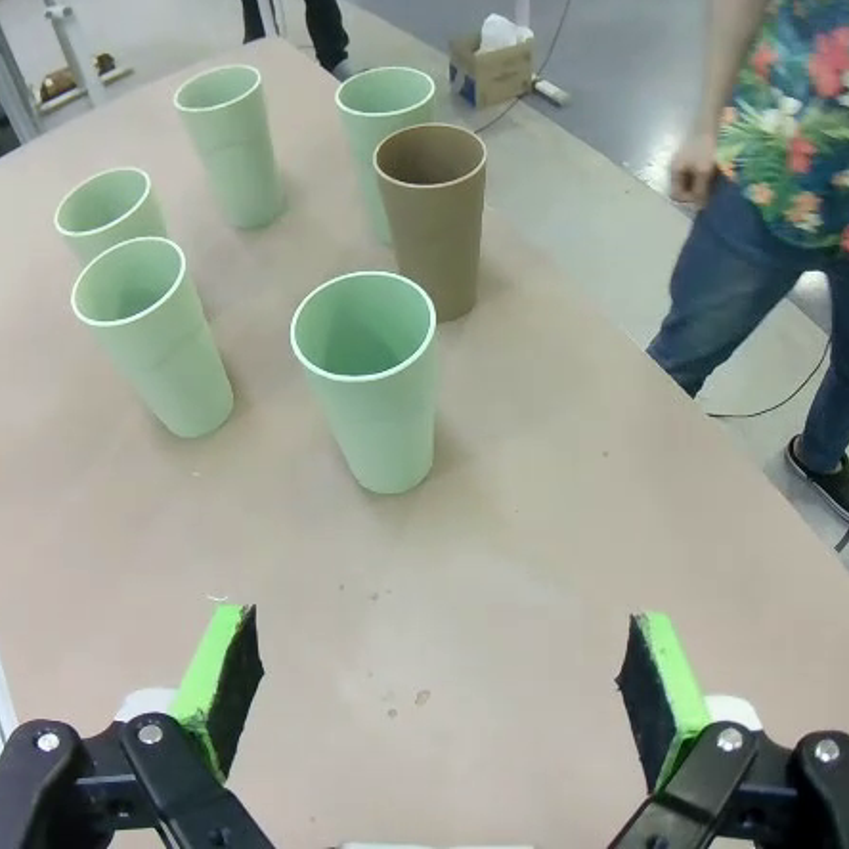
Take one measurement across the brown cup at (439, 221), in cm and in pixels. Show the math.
True size ≈ 7.2 cm
Edge pixels: (389, 221), (480, 221)
Apparent size = 480 - 389 = 91 px
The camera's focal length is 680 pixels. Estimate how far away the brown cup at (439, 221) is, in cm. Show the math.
Depth = focal length × true size / apparent size = 680 × 7.2 / 91 = 53.8 cm
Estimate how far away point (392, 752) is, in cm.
41.2
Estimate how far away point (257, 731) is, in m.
0.427
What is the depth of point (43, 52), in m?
3.260
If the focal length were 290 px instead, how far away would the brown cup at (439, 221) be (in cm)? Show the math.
Depth = focal length × true size / apparent size = 290 × 7.2 / 91 = 22.9 cm
